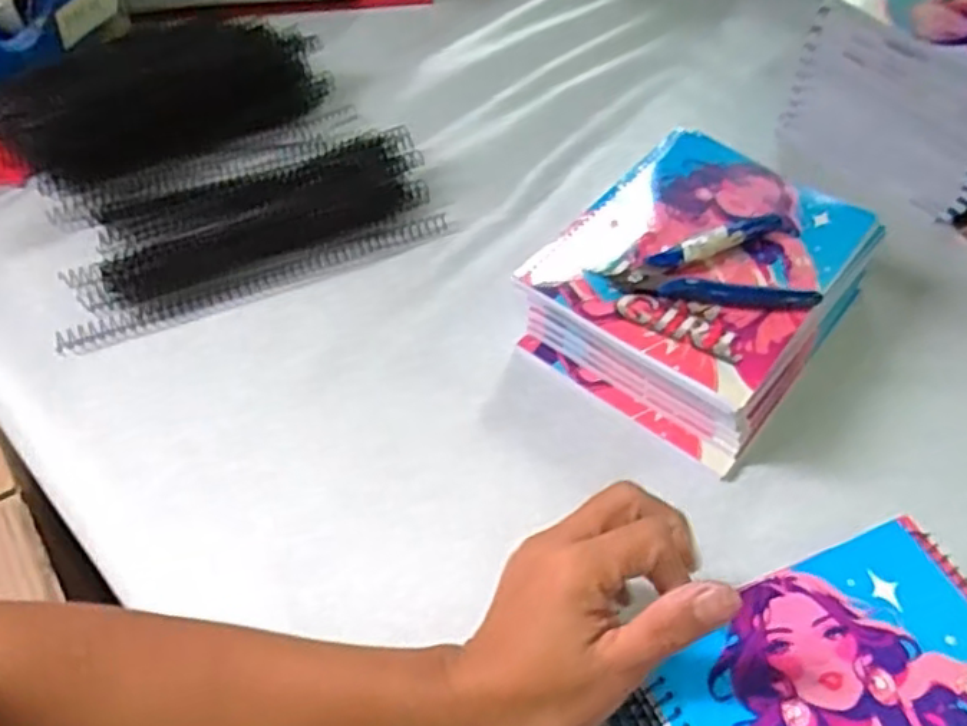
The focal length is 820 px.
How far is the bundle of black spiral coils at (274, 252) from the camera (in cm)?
54.9
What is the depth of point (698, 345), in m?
0.48
